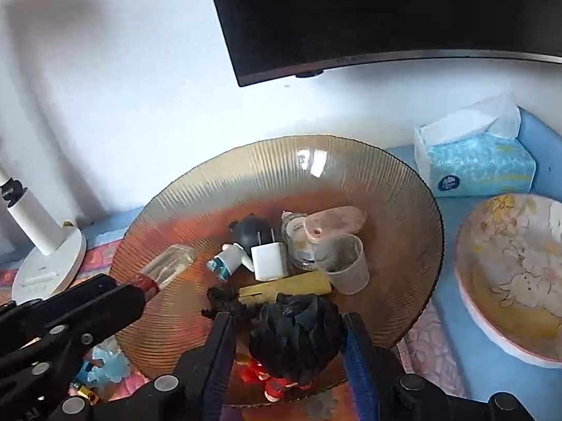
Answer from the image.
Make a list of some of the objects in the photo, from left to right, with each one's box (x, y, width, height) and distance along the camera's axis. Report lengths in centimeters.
large amber glass bowl: [110, 135, 334, 270], 25.1 cm
clear plastic tube: [129, 245, 68, 57], 16.1 cm
yellow wooden block: [238, 270, 93, 34], 25.0 cm
clear plastic cup: [314, 234, 56, 60], 25.8 cm
blue tissue pack: [415, 128, 121, 69], 28.8 cm

